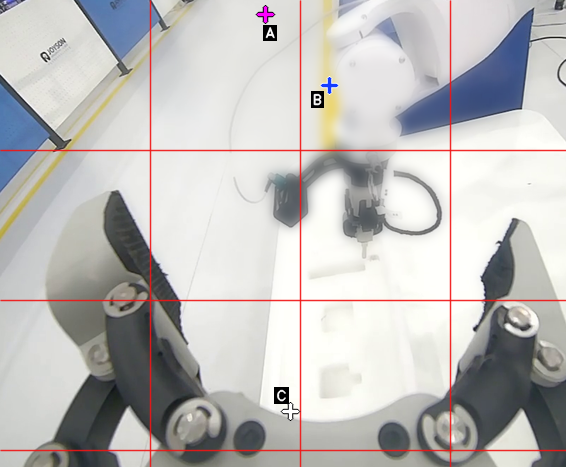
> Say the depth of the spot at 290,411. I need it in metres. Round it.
About 0.5 m.
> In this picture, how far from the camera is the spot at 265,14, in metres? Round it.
Looks like 3.7 m.
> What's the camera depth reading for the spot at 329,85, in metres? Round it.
The depth is 2.2 m.
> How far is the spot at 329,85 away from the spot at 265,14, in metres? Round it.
2.2 m
